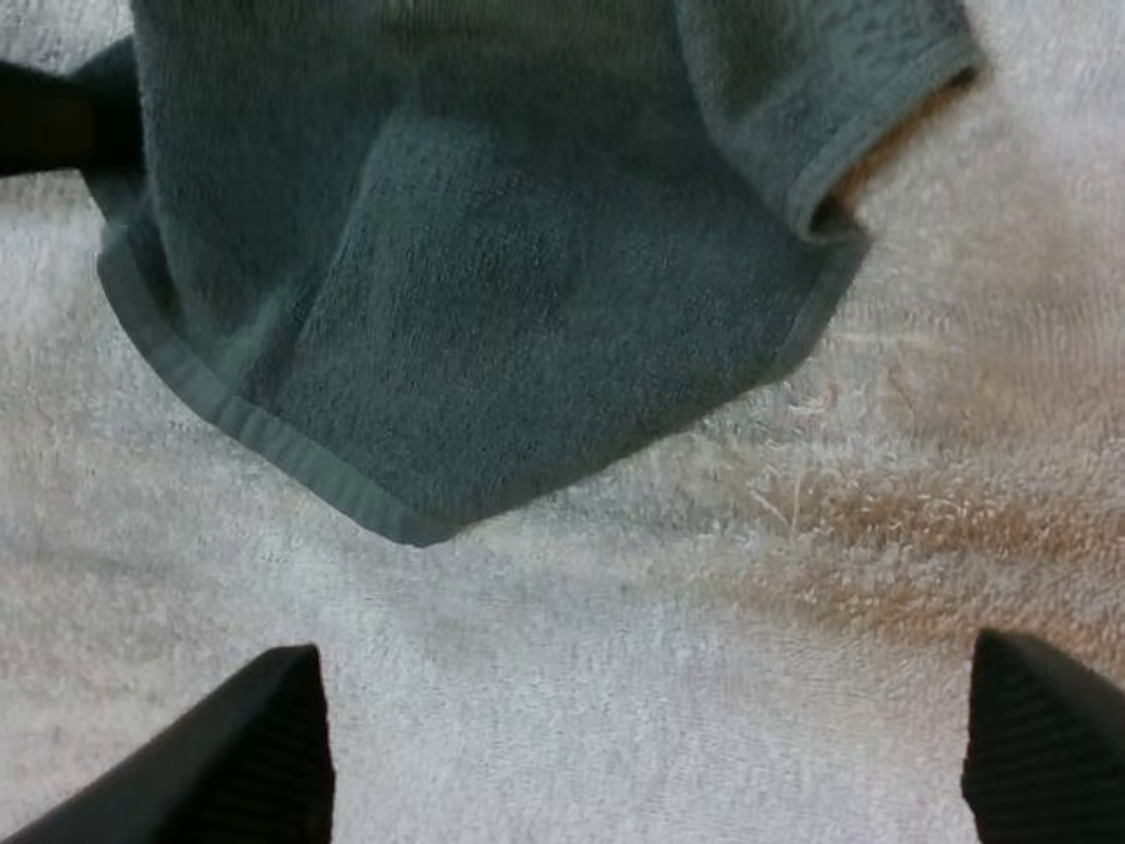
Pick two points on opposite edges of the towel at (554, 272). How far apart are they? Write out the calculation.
Actual size ~ 25.5 cm
Edge pixels: (101, 272), (855, 272)
Apparent size = 855 - 101 = 754 px
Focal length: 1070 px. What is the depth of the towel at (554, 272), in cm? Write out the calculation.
Distance = focal length * actual size / apparent size = 1070 * 25.5 / 754 = 36.2 cm
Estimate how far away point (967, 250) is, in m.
0.305
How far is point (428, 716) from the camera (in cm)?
34.3
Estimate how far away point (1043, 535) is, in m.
0.296
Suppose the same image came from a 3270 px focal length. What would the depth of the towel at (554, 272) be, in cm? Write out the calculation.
Distance = focal length * actual size / apparent size = 3270 * 25.5 / 754 = 110.6 cm
